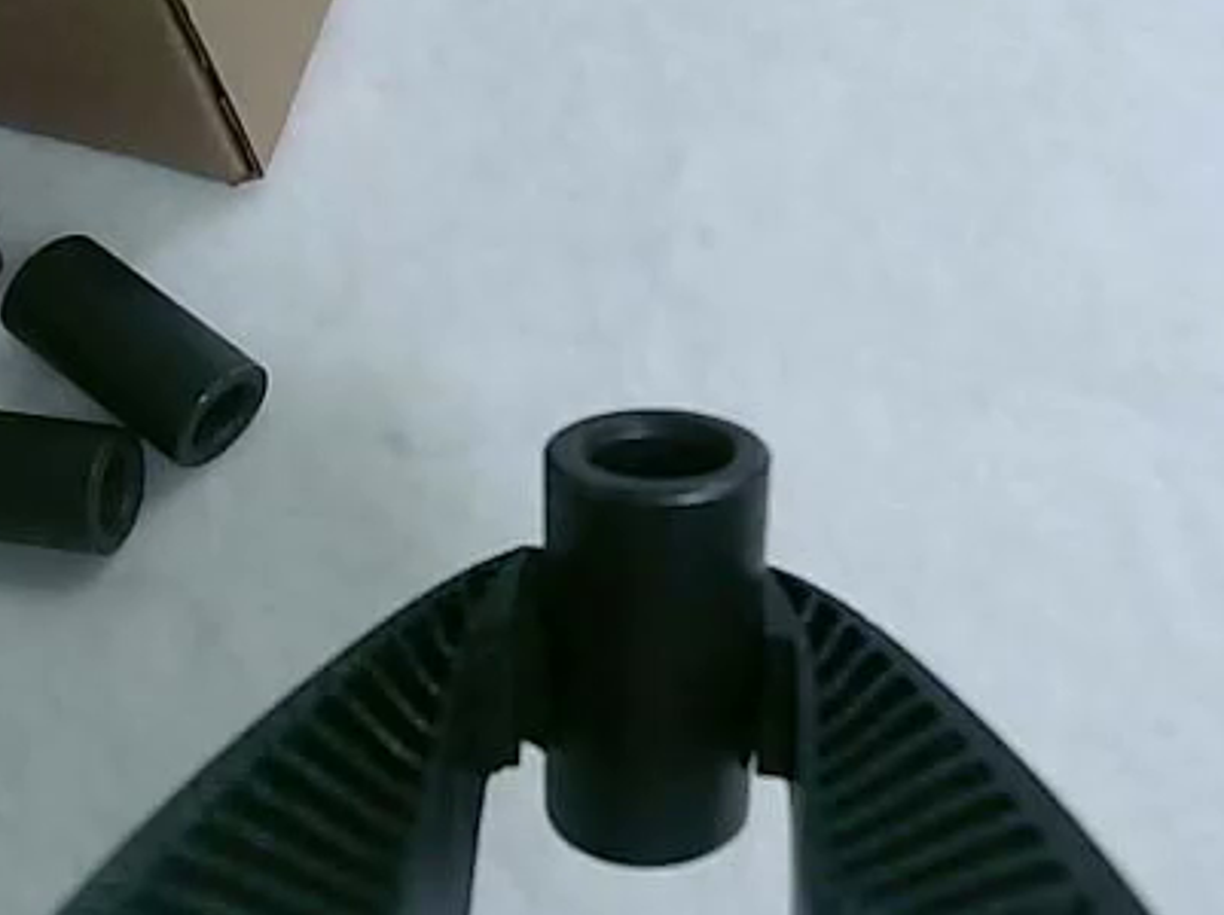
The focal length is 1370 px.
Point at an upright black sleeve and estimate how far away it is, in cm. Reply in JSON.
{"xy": [654, 587], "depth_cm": 12.1}
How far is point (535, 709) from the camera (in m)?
0.128
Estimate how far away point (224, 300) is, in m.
0.214
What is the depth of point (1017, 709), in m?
0.196
